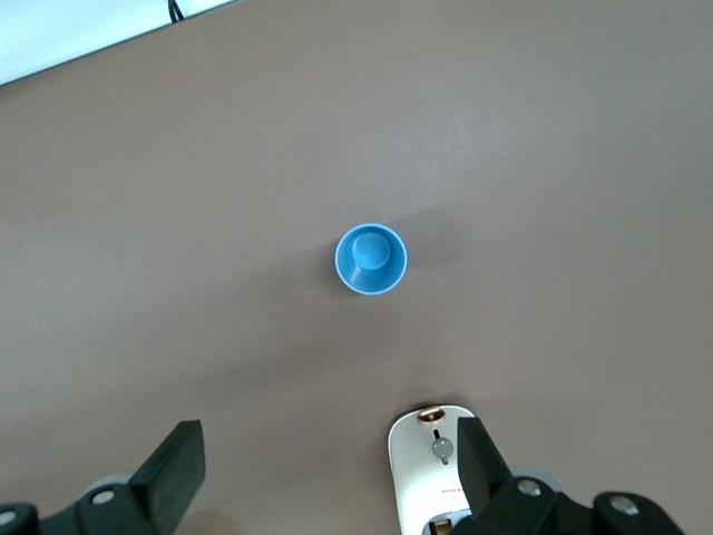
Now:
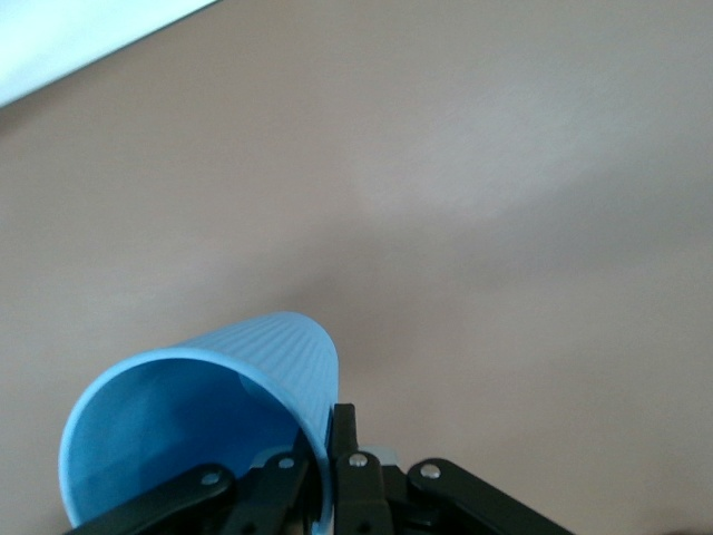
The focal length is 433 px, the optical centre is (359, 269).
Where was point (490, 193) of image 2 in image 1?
[306, 172]
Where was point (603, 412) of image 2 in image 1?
[380, 316]
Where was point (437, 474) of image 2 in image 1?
on the gripper
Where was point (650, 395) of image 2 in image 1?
[408, 303]
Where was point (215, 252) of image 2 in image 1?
[127, 208]
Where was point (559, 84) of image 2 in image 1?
[345, 105]
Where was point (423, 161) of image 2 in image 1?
[264, 150]
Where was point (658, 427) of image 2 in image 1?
[414, 324]
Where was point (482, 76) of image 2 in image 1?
[299, 98]
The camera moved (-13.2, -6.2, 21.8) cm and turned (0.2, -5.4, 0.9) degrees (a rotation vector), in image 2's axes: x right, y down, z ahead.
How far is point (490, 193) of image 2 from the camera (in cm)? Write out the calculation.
Match in image 1: (306, 172)
Lens distortion: small
Corrected for the turn = (306, 172) rotated by (-0.2, 5.4, -0.9) degrees = (346, 175)
Shift in x = 346 - 490 = -144 px
Pixels from centre = 346 - 359 = -13 px
Depth = (focal length · move right - pixels from centre · move ahead) / shift = (433 · (-13.2) - (-13) · 21.8) / (-144) = (-5715.6 - (-283.4)) / (-144) = -5432.2 / (-144) = 37.7 cm
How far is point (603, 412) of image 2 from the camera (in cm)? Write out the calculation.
Match in image 1: (380, 316)
Lens distortion: small
Corrected for the turn = (380, 316) rotated by (-0.2, 5.4, -0.9) degrees = (422, 317)
Shift in x = 422 - 603 = -181 px
Pixels from centre = 422 - 359 = 63 px
Depth = (focal length · move right - pixels from centre · move ahead) / shift = (433 · (-13.2) - 63 · 21.8) / (-181) = (-5715.6 - 1373.4) / (-181) = -7089 / (-181) = 39.2 cm
